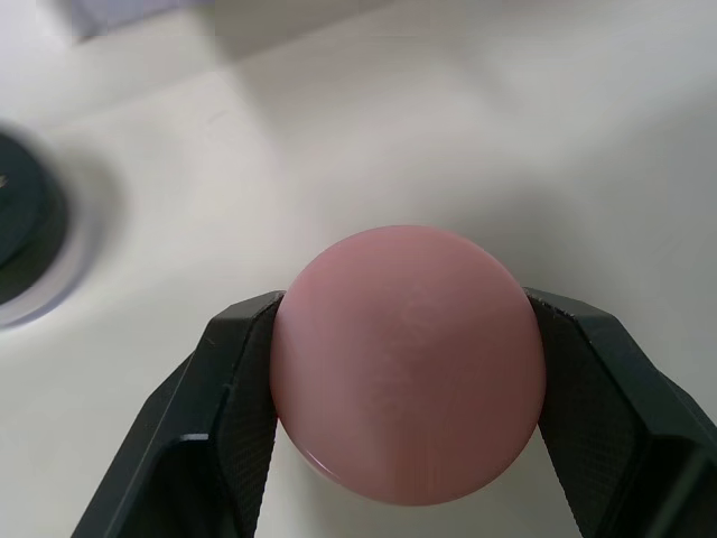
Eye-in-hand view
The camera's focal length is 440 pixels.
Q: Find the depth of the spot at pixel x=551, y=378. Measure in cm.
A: 7.8 centimeters
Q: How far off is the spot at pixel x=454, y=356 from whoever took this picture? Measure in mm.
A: 75 millimeters
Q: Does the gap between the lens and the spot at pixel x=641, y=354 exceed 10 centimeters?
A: No
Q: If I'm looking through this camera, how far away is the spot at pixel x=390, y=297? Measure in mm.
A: 79 millimeters
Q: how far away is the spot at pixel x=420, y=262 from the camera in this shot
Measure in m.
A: 0.083 meters
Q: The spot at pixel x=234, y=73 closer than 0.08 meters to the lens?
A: No
